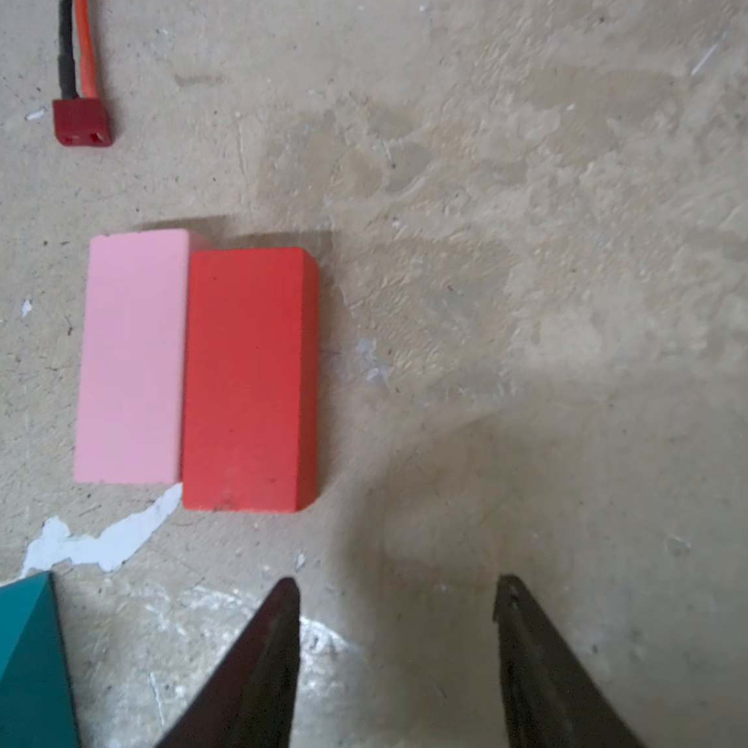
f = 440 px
Input: Were the red bar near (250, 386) exchanged with an item placed at the very middle of the picture, in which direction, right or left, would the item be carried?
a. right
b. left
Output: b
Input: If the arm on the image's right takes whichever of the two is further right, which does it take, the red bar or the pink block near (128, 443)?
a. the red bar
b. the pink block
Output: a
